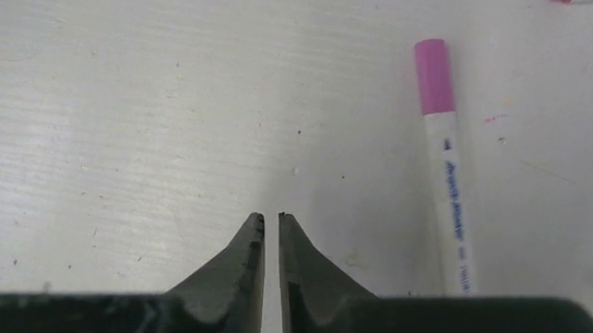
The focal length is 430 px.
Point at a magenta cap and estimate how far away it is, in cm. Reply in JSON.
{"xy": [430, 50], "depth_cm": 17.9}
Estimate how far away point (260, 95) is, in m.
0.192
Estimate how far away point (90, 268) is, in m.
0.205
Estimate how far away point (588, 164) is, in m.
0.175
